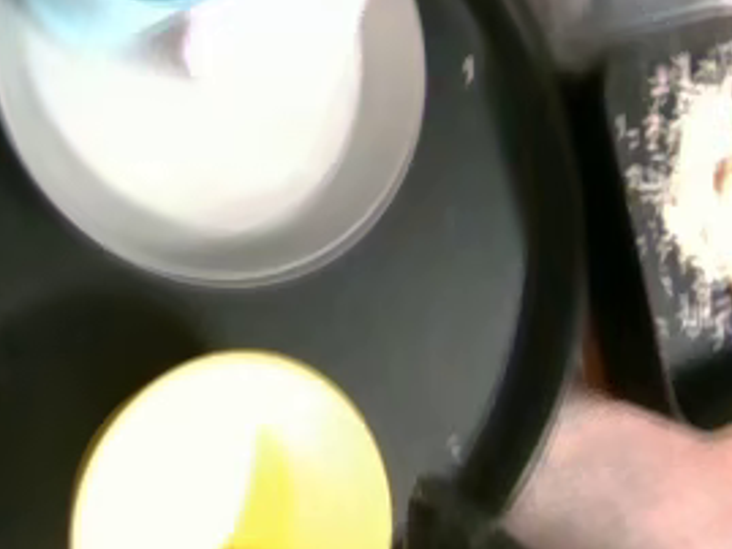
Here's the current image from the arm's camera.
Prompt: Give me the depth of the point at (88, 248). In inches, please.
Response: Approx. 13.0 in.

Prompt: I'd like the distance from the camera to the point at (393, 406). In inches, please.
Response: Approx. 15.7 in.

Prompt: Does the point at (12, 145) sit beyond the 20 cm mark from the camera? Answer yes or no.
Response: Yes.

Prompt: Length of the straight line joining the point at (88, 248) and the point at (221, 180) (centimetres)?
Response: Approx. 6.3 cm.

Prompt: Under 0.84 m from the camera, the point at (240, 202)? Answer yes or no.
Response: Yes.

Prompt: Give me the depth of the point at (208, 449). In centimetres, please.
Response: Approx. 34.5 cm.

